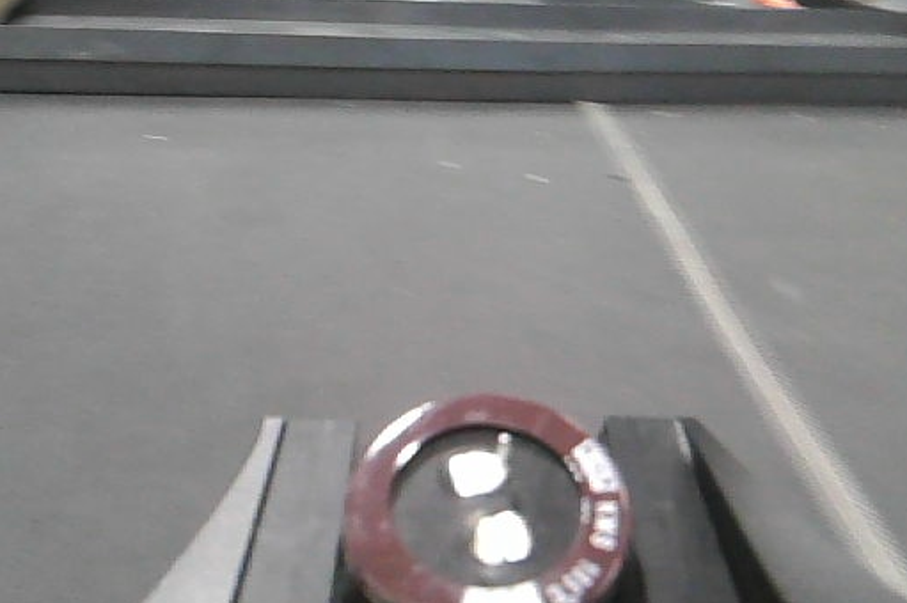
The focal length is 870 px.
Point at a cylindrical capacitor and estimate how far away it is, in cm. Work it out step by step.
Position in the image: (488, 522)
Edges: (345, 547), (627, 547)
Size in the image = 627 - 345 = 282 px
Physical size: about 2.9 cm
Distance from the camera = focal length * physical size / size in the image = 870 * 2.9 / 282 = 8.9 cm
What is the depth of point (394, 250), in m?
0.75
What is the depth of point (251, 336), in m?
0.64
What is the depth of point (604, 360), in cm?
64.5
